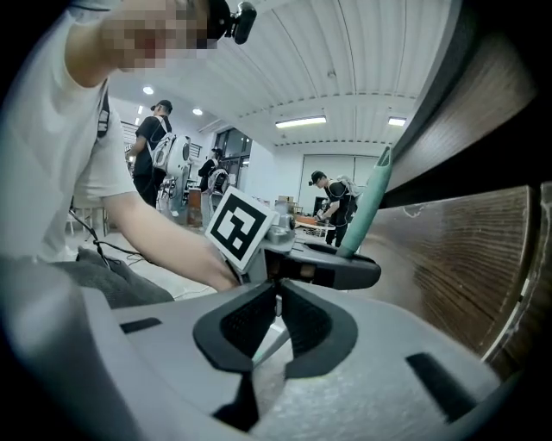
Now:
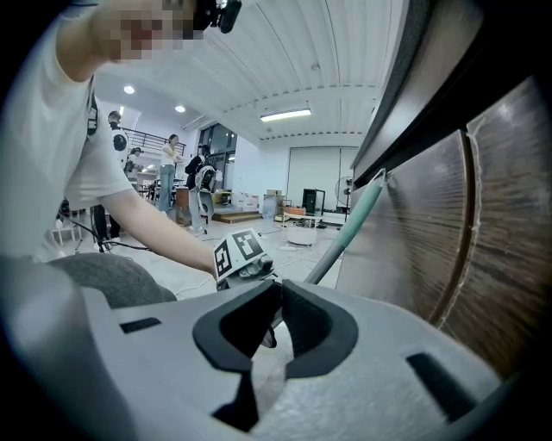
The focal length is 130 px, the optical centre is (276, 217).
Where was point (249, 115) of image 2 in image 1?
[264, 121]
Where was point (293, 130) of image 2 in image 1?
[308, 137]
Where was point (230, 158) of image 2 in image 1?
[244, 162]
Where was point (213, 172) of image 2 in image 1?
[226, 175]
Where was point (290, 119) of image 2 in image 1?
[304, 126]
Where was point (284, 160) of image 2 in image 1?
[297, 167]
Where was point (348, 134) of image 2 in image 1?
[363, 143]
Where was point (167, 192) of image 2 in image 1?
[181, 192]
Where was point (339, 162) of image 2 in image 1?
[353, 170]
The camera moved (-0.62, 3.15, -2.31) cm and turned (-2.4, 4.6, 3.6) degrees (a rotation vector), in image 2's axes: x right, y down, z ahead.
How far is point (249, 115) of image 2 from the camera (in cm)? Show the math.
Same point in image 1: (264, 121)
Lens distortion: too large to triangulate
Estimated depth ≈ 303.1 cm
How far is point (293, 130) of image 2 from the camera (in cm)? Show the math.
Same point in image 1: (308, 137)
Lens distortion: too large to triangulate
Estimated depth ≈ 378.8 cm
